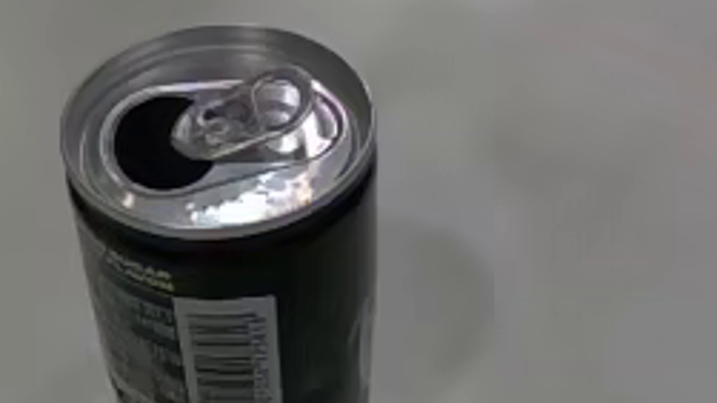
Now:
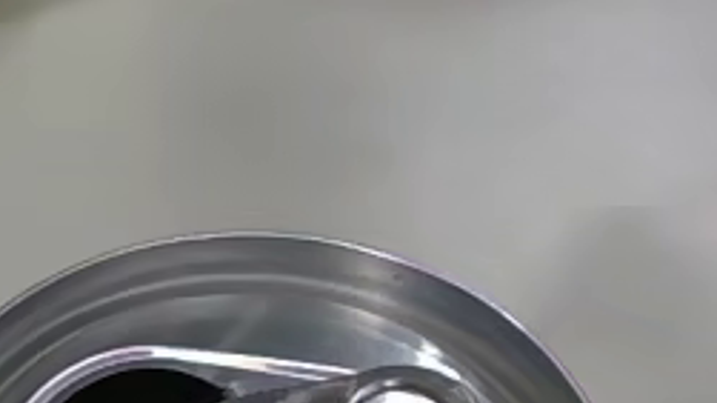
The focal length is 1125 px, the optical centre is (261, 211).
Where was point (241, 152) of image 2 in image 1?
out of view
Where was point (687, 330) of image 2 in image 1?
[473, 62]
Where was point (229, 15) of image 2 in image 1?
out of view
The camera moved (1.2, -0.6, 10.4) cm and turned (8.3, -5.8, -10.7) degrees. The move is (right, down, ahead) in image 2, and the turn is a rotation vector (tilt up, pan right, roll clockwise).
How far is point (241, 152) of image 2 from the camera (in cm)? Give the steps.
Match in image 1: out of view, so can't triangulate
Depth: about 30.0 cm
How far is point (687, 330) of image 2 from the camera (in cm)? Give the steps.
Match in image 1: (473, 62)
Lens distortion: small
Without the rotation = (473, 62) rotated by (-8.3, 5.8, 10.7) degrees = (601, 277)
Parallax in x = 601 - 687 = -86 px
Pixels from centre = 601 - 261 = 340 px
Depth = (focal length * move right - pixels from centre * move ahead) / parallax = (1125 * 1.2 - 340 * 10.4) / (-86) = (1350 - 3536) / (-86) = -2186 / (-86) = 25.4 cm
